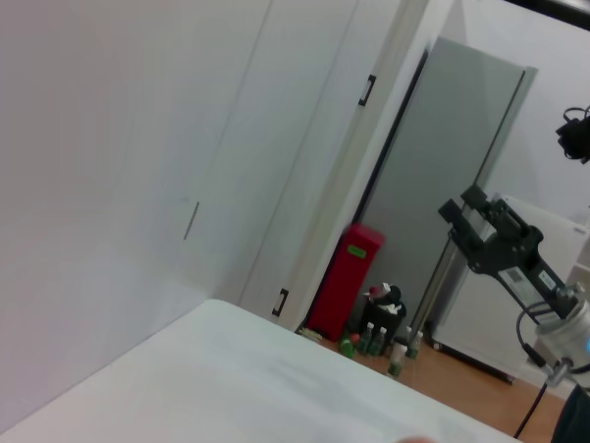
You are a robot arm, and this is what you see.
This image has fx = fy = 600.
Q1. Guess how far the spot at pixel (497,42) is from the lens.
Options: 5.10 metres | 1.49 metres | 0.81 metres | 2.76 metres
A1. 2.76 metres

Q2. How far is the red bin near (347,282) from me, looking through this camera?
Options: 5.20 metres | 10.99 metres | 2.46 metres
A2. 2.46 metres

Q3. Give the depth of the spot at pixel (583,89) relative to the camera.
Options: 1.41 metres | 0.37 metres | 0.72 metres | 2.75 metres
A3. 2.75 metres

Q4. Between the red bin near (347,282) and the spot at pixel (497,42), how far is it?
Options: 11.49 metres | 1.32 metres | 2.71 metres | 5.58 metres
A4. 1.32 metres

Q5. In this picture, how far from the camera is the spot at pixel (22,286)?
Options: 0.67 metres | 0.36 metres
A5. 0.36 metres

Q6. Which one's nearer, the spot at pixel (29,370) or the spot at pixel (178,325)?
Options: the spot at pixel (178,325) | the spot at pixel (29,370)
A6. the spot at pixel (29,370)

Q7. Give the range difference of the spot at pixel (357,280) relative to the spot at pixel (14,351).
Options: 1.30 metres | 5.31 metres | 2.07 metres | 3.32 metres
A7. 2.07 metres

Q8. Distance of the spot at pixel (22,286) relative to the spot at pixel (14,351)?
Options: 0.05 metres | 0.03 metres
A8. 0.05 metres

